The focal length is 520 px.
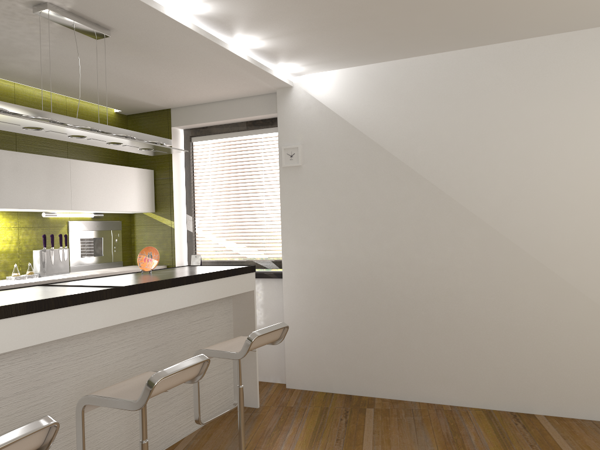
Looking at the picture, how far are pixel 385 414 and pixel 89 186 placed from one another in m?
3.11

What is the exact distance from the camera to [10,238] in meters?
4.20

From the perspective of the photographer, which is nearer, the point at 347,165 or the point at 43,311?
the point at 43,311

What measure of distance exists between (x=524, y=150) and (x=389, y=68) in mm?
1238

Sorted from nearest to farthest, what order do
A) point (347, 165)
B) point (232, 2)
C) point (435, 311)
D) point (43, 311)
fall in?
point (43, 311) < point (232, 2) < point (435, 311) < point (347, 165)

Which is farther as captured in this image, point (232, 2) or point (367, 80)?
point (367, 80)

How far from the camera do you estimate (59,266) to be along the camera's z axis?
444 centimetres

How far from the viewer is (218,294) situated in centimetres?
367

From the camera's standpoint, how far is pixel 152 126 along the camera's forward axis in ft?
17.5

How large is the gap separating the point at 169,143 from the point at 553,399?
10.9 feet

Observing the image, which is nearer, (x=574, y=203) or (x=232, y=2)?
(x=232, y=2)

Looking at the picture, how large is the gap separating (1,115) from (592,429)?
399cm

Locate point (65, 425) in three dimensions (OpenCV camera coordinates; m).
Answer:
(-1.21, 1.04, 2.69)

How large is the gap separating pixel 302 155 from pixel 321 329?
59.6 inches

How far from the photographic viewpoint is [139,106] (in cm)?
510

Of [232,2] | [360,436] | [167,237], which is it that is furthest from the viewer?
[167,237]

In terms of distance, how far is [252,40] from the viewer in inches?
144

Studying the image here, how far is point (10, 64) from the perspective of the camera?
3.74m

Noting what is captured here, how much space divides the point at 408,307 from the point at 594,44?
2328 millimetres

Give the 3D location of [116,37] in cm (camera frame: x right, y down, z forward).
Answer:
(-116, -119, 329)

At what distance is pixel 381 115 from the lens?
14.0 feet

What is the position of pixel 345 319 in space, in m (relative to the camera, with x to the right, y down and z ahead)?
(0.39, 0.79, 4.39)

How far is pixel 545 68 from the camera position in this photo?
3.76m
